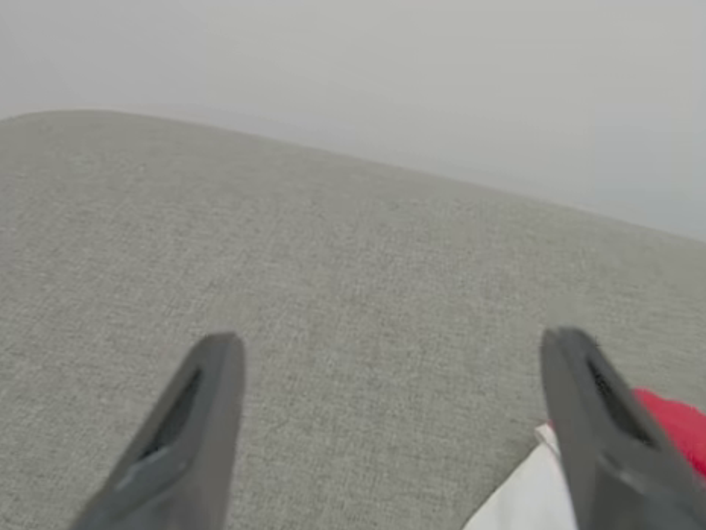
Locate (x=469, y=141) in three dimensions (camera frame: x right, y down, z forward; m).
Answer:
(0.093, -0.097, 0.578)

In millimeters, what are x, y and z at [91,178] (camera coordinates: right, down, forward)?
(-136, -46, 399)

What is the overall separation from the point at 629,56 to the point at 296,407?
0.39 meters

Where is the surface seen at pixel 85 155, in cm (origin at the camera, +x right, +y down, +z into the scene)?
(-14.7, -6.1, 42.1)

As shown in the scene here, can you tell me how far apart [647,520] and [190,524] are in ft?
0.16

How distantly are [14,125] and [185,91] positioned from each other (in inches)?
6.56

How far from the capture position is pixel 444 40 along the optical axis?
541mm

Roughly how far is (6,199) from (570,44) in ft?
1.25

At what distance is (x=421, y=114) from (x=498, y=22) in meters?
0.09

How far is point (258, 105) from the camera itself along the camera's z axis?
59.3 cm

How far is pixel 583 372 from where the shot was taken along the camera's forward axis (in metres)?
0.09

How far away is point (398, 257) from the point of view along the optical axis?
354 millimetres

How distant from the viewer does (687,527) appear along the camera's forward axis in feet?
0.22

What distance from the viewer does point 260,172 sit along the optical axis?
418mm

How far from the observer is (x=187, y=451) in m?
0.09

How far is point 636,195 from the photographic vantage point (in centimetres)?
57.7

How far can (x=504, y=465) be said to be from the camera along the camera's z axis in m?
0.25
